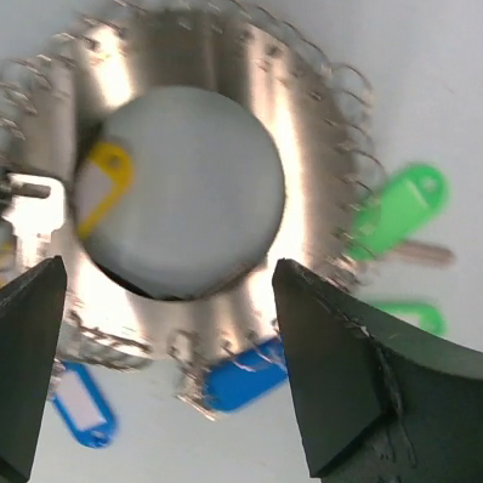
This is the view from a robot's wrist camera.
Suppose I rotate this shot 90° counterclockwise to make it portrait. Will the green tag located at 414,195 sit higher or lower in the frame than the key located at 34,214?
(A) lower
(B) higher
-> (B) higher
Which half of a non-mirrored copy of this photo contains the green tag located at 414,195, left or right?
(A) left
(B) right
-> (B) right
